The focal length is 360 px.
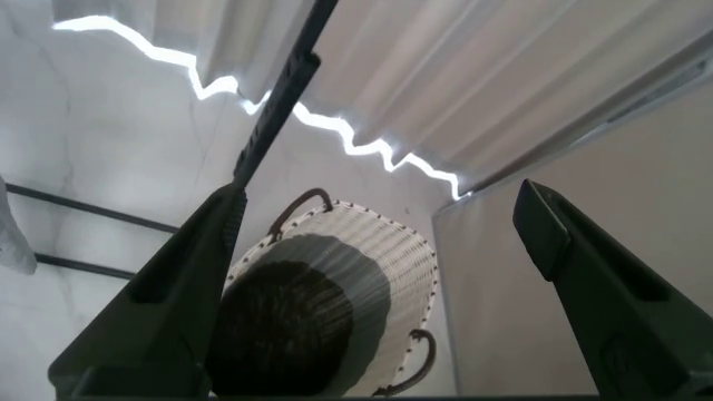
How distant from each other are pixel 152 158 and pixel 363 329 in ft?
2.48

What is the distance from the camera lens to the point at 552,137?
135.6 centimetres

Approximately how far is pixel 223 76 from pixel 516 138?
43.81 inches

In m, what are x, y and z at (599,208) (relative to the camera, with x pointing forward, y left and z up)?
(1.017, -0.713, -0.030)

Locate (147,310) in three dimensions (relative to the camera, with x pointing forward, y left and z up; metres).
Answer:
(0.091, 0.052, -0.028)

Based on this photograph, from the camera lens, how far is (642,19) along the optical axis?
0.97 metres

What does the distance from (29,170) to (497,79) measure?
1.33m

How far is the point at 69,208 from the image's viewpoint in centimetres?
85.5

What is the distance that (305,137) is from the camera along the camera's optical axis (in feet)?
4.52

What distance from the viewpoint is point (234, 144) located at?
119.9cm

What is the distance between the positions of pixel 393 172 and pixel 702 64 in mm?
1018

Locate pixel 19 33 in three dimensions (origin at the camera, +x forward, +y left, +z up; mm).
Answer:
(996, 927, 459)

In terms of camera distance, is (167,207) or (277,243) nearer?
(277,243)

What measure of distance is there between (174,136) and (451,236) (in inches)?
41.08

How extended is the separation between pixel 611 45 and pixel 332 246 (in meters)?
1.00

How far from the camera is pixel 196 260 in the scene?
0.343 feet

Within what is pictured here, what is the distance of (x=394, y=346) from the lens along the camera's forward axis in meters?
0.68

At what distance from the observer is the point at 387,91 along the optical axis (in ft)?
4.16

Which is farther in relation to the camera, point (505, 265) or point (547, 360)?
point (505, 265)

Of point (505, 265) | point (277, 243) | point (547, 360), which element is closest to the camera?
point (277, 243)

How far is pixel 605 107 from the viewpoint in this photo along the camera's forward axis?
47.72 inches

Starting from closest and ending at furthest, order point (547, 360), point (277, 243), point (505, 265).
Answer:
point (277, 243) < point (547, 360) < point (505, 265)
